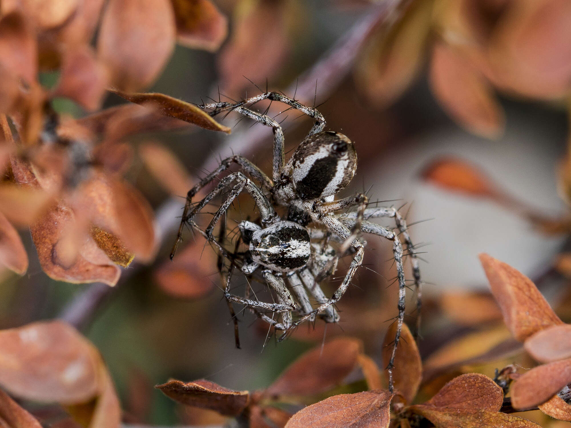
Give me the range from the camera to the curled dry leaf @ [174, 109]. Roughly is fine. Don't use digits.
thirty millimetres
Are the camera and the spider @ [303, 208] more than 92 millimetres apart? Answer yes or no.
no
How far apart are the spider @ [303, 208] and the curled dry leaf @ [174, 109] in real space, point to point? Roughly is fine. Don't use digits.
eleven millimetres
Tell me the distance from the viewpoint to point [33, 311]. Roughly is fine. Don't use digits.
forty-five millimetres
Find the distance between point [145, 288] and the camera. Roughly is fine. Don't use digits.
forty-nine millimetres
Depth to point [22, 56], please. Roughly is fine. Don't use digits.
twenty-nine millimetres
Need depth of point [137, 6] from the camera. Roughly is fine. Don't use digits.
thirty-two millimetres
